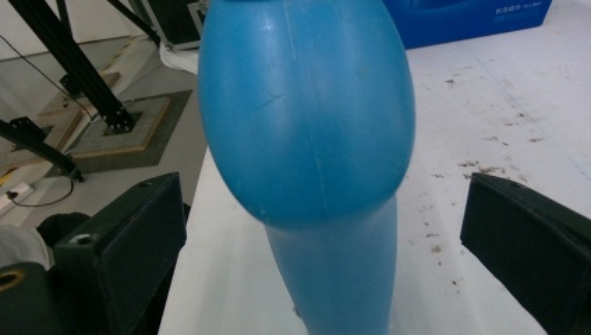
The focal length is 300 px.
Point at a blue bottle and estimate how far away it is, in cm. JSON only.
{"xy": [307, 101], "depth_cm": 5.9}
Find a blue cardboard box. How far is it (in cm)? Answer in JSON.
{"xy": [434, 21], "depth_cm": 34.3}
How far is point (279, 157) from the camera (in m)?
0.061
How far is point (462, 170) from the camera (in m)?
0.232
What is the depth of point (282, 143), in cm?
6.0
